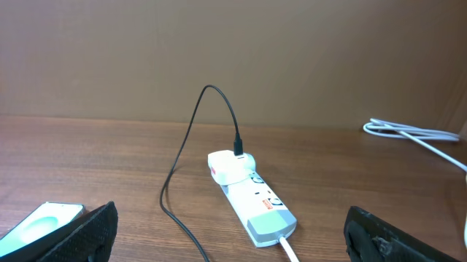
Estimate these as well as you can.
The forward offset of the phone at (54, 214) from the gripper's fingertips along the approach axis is 0.173 meters.
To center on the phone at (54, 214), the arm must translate left.
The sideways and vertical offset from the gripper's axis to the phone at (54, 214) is 0.247 meters to the left and 0.170 meters down.
